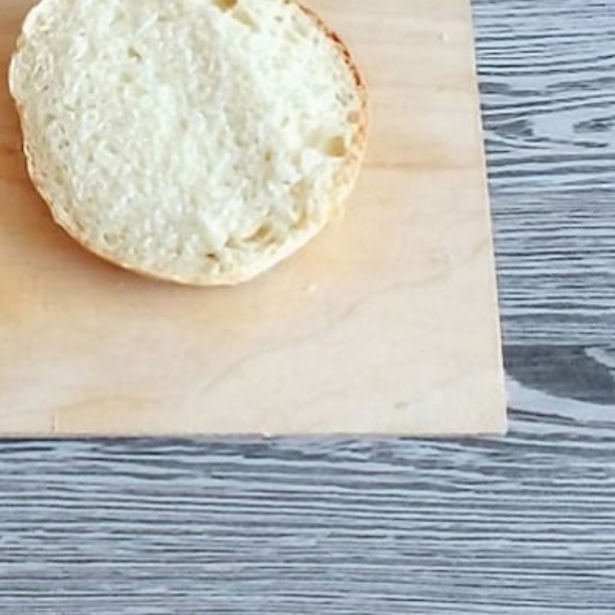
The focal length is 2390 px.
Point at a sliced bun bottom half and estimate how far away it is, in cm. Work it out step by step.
Position in the image: (185, 117)
Opposite edges: (24, 30), (347, 198)
Size in pixels = sqrt((347 - 24)^2 + (198 - 30)^2) = 364 px
Physical size: about 9.1 cm
Depth = focal length * physical size / size in pixels = 2390 * 9.1 / 364 = 59.8 cm
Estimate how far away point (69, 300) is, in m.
0.60
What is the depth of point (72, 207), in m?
0.59
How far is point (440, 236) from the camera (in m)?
0.60
